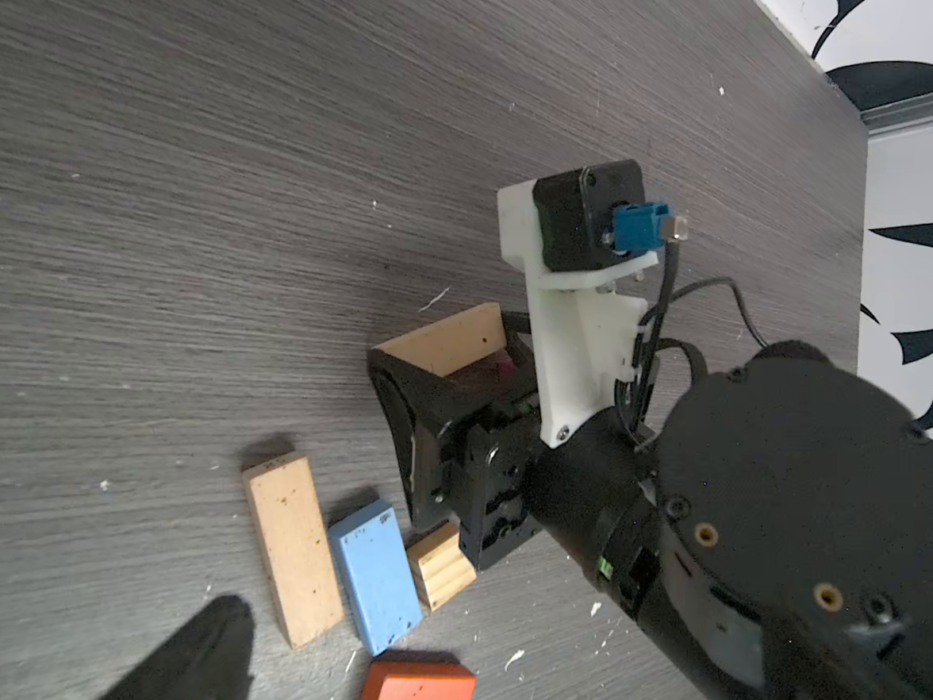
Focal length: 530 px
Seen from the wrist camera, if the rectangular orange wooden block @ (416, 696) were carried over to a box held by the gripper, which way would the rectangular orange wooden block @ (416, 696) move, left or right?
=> right
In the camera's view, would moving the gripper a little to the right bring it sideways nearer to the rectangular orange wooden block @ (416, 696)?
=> no
